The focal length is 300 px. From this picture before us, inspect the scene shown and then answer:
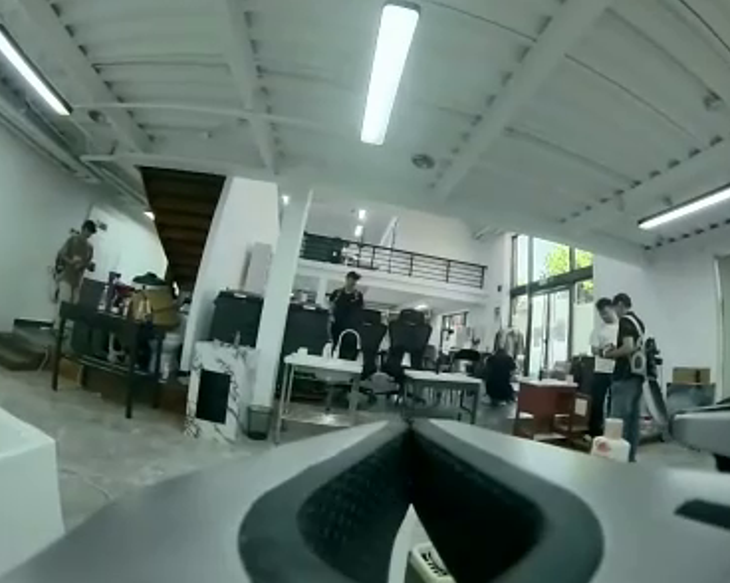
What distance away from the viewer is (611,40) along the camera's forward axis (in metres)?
1.095

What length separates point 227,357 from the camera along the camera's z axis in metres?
2.534

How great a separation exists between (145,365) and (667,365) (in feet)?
21.496

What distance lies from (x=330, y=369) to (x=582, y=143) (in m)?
3.165

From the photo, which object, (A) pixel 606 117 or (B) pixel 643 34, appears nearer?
(B) pixel 643 34

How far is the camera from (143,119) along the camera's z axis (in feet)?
9.324

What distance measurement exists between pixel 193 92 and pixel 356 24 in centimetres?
180.4

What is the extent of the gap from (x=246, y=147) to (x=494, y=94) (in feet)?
9.137

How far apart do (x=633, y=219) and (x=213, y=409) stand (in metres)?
5.092

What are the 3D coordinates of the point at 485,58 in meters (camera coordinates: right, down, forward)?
(0.776, -1.572, 1.573)

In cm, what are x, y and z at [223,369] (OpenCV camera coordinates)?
(-123.6, 68.8, 251.8)

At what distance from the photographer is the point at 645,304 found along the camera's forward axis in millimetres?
3357

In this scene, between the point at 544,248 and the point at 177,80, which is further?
the point at 544,248

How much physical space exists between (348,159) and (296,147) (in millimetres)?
594

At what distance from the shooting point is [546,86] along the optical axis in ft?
5.339

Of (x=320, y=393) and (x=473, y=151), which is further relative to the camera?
(x=320, y=393)

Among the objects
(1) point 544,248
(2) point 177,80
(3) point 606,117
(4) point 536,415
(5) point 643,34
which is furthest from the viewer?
(1) point 544,248

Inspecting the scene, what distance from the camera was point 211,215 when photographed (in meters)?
3.980

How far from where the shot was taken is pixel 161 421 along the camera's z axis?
253.8 cm

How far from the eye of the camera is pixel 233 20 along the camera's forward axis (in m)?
1.448

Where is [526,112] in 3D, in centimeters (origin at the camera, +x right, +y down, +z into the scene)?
(126.1, -142.6, 192.2)

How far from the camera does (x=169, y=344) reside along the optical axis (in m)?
3.048

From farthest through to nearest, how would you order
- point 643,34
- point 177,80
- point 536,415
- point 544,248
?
point 544,248, point 536,415, point 177,80, point 643,34
